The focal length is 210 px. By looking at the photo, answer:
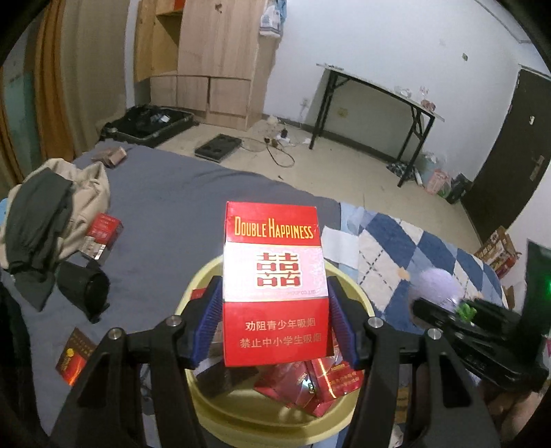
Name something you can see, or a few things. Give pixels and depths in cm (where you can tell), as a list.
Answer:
- black cylinder [84,286]
- yellow basin [241,410]
- red Double Happiness cigarette box [274,276]: 10.2 cm

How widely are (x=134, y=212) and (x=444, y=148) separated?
2415mm

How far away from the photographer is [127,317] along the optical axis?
0.23 m

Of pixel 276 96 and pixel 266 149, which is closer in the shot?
pixel 266 149

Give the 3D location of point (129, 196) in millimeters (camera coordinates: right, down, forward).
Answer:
(-286, -64, 360)

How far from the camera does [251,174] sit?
456 millimetres

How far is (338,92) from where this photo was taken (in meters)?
1.57

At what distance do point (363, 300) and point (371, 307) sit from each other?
16 mm

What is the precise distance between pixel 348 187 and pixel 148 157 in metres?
1.28

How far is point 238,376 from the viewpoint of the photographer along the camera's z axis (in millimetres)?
173

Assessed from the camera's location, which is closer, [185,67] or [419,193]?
[185,67]

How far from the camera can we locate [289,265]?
0.11 m

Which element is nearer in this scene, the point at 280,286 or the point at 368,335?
the point at 368,335

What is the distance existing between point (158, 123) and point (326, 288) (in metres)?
1.76

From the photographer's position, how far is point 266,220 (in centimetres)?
11.6

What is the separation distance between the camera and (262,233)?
0.11 metres

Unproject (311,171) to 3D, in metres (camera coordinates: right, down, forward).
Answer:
(0.282, -0.392, 1.436)

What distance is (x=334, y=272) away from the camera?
298 millimetres
